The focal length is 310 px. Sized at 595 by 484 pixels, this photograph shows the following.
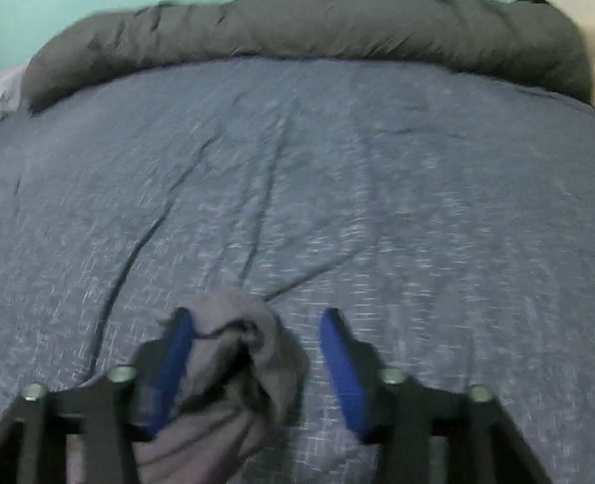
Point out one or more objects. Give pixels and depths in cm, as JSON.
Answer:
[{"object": "crumpled grey garment", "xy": [222, 400], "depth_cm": 17.2}, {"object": "rolled dark grey duvet", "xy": [308, 28], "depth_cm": 60.3}, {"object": "blue bedspread", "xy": [258, 194], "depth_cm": 31.8}]

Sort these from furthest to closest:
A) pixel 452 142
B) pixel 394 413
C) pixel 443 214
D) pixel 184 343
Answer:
pixel 452 142 → pixel 443 214 → pixel 184 343 → pixel 394 413

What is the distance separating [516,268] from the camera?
0.238 meters

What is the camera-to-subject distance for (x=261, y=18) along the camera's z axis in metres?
0.611

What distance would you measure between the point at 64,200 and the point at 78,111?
1.410 ft

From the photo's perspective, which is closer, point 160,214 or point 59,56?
point 160,214

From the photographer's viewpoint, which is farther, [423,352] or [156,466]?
[423,352]

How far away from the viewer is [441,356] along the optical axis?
196 mm

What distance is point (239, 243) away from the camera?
0.892ft

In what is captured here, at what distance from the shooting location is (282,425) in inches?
6.82

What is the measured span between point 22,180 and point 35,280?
297mm

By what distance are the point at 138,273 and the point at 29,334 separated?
13.6cm

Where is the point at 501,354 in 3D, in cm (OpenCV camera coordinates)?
(16.1, 8.6, 18.9)

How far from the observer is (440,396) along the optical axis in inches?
2.78

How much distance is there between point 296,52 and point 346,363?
2.380ft

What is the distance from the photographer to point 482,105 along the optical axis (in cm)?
47.6

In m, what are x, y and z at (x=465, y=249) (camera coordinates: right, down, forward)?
(0.157, 0.008, 0.257)

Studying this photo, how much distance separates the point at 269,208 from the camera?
30.2 cm
